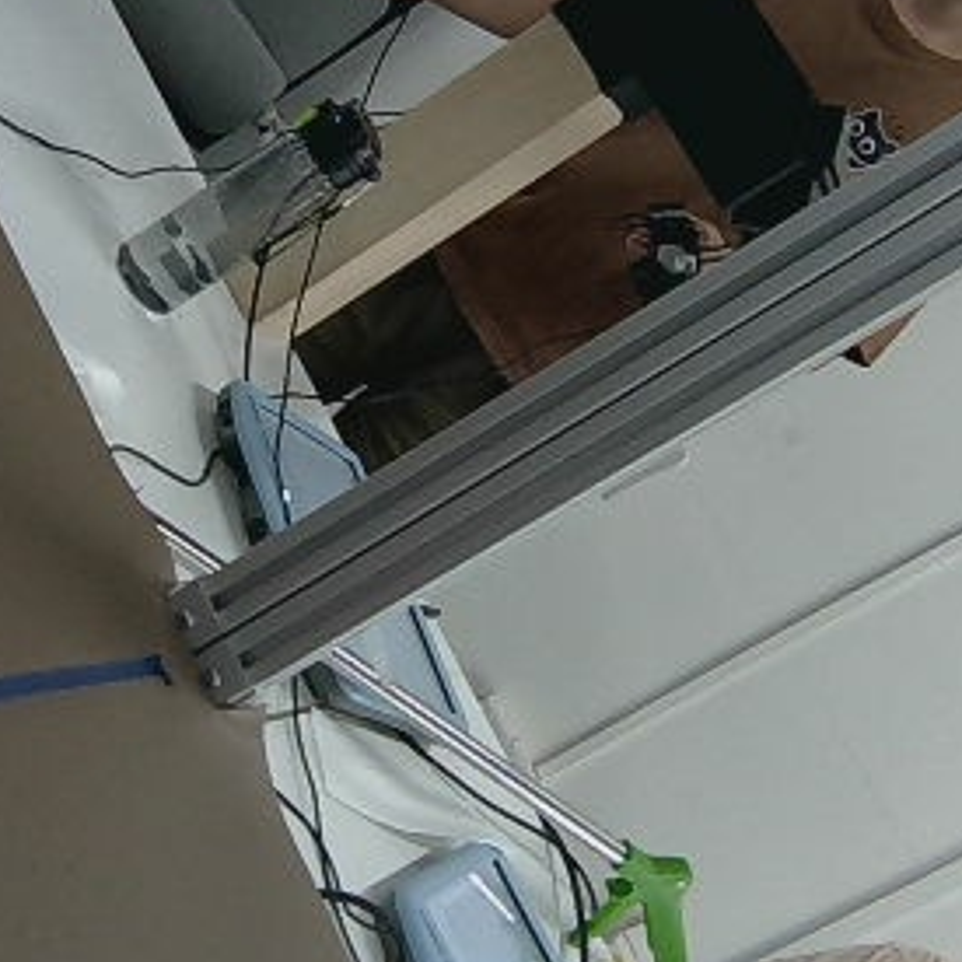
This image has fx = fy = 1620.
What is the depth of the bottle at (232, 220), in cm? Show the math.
True size ≈ 24.0 cm
Opposite edges: (134, 288), (373, 124)
Size in pixels = √((373 − 134)² + (288 − 124)²) = 290 px
Depth = focal length × true size / size in pixels = 1620 × 24.0 / 290 = 134.1 cm
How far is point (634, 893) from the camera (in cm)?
132.1
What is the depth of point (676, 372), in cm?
74.7
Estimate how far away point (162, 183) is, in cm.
153.6
